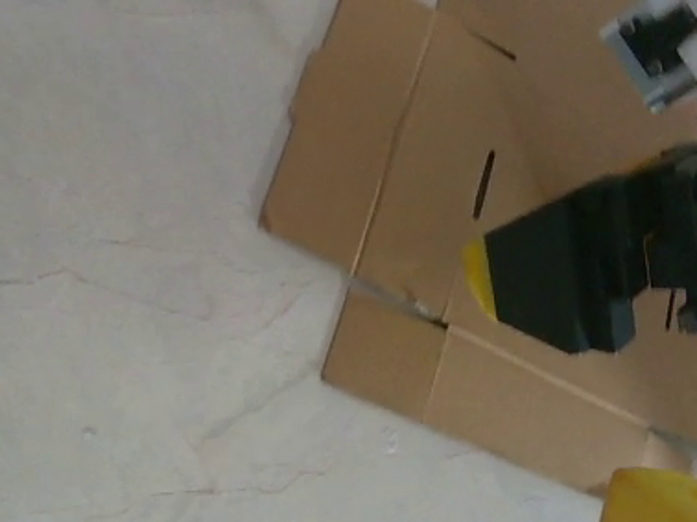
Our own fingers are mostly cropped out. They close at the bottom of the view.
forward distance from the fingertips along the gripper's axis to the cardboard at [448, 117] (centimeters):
29.5
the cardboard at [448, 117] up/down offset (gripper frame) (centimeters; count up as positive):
-3.7
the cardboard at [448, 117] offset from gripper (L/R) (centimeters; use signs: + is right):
8.9
